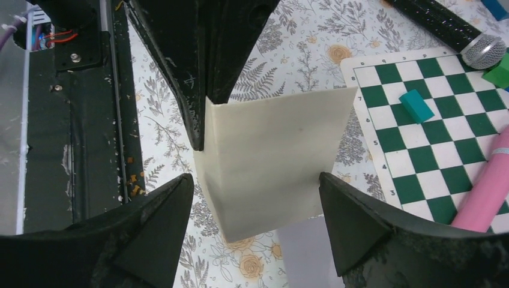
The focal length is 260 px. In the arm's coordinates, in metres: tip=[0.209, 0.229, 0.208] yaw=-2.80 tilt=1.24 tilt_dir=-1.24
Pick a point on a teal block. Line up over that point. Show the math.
Teal block: pixel (412, 101)
Spot straight below the gripper: (255, 178)
Gap right in the picture: about 0.240 m
Gap up in the picture: about 0.166 m
Picture right, in the arm's axes = (cos(yaw), sin(yaw)) = (cos(-2.80), sin(-2.80)) = (-0.942, -0.335)
Picture up, in the arm's axes = (-sin(yaw), cos(yaw)) = (0.335, -0.942)
Move = gap right * picture right + gap up * picture up = 0.240 * (-0.942, -0.335) + 0.166 * (0.335, -0.942) = (-0.170, -0.237) m
Target = tip + move = (0.209, 0.229) + (-0.170, -0.237) = (0.039, -0.008) m
Distance to move = sqrt((-0.170)^2 + (-0.237)^2) = 0.292 m
Already lined up (within 0.02 m)? 0.292 >= 0.02, so no
